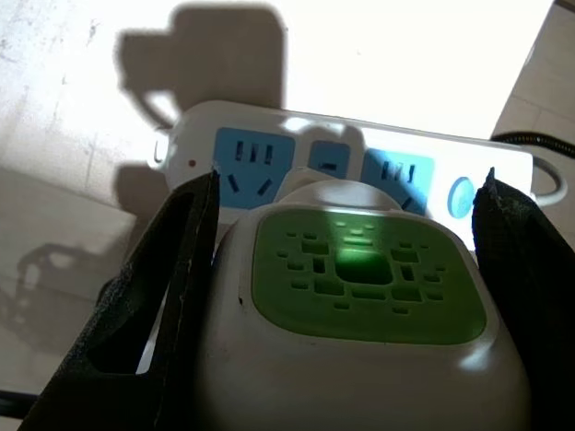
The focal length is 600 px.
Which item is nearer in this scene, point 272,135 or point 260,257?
point 260,257

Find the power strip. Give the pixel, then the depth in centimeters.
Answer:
[342,156], 27.5 centimeters

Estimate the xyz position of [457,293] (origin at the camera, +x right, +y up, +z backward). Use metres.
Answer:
(0.025, -0.011, -0.088)

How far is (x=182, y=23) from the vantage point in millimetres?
278

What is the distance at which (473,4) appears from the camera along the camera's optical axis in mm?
296

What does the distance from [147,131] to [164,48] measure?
39mm

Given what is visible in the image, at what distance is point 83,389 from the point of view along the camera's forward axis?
0.075m

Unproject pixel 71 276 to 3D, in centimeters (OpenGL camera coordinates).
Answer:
(-38.7, -11.0, -107.9)

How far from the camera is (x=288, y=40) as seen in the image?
0.286 meters

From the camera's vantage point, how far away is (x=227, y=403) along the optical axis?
7.6cm

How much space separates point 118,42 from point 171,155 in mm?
58

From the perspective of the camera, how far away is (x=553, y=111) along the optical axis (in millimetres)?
1082

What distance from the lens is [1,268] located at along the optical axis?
41.57 inches

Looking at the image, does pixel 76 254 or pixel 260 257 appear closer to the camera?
pixel 260 257

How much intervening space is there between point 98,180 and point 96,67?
0.172ft

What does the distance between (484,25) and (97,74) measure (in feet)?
0.622

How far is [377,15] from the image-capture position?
290mm
